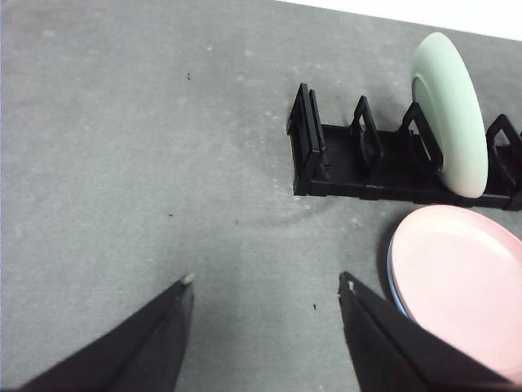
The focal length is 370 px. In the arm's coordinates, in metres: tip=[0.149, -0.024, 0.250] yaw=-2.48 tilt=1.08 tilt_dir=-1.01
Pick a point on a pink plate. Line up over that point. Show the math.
Pink plate: at (461, 286)
Going straight down, the gripper lands: below the picture
Offset right in the picture ≈ 0.261 m
Offset up in the picture ≈ 0.139 m
Picture right, in the arm's axes = (cos(yaw), sin(yaw)) = (cos(-2.48), sin(-2.48)) = (-0.789, -0.614)
Picture up, in the arm's axes = (-sin(yaw), cos(yaw)) = (0.614, -0.789)
Move = offset right * picture right + offset up * picture up = 0.261 * (-0.789, -0.614) + 0.139 * (0.614, -0.789) = (-0.121, -0.270) m
Goal = tip + move = (0.149, -0.024) + (-0.121, -0.270) = (0.028, -0.294) m
Length of the move = sqrt((-0.121)^2 + (-0.270)^2) = 0.296 m
Lined up before moving (within 0.02 m)? 0.296 >= 0.02, so no
